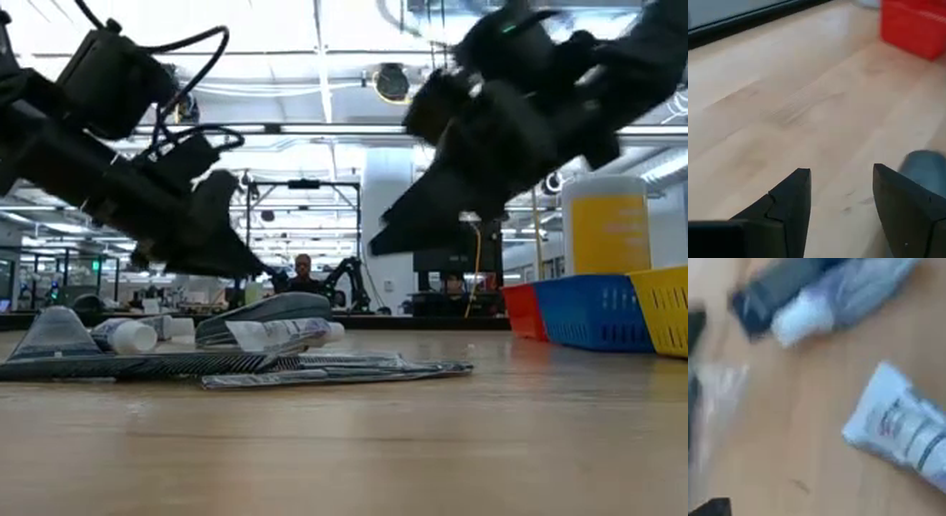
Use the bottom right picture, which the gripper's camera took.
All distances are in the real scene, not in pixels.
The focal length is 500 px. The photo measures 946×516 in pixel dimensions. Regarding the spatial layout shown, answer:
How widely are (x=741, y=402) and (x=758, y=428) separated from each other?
0.066ft

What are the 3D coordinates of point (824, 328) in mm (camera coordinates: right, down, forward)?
(4, -29, 256)

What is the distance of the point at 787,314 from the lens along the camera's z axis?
0.828 feet

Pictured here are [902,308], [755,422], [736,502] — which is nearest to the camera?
[736,502]

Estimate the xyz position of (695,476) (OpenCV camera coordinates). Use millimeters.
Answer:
(-54, 40, 219)

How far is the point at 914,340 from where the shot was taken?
0.248 metres

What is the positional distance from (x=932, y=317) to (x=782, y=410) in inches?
3.52

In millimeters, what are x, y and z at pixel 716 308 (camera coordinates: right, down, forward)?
(-59, -46, 299)

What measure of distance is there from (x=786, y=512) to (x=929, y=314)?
0.126m

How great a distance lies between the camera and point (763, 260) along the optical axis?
0.322m

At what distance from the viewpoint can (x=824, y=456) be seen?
0.700 feet

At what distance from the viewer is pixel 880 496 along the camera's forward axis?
0.640ft

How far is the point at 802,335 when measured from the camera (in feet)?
0.839

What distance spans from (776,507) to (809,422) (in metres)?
0.044

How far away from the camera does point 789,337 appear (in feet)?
0.831

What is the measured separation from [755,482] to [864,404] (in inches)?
2.25

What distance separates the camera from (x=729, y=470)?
0.716 feet

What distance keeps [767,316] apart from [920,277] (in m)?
0.086

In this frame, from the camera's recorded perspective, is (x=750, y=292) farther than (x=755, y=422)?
Yes

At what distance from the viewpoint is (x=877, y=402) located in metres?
0.204

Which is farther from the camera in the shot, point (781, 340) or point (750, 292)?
point (750, 292)

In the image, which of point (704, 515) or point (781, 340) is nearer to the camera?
point (704, 515)

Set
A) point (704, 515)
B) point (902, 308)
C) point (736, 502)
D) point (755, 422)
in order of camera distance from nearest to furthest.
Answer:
point (704, 515), point (736, 502), point (755, 422), point (902, 308)
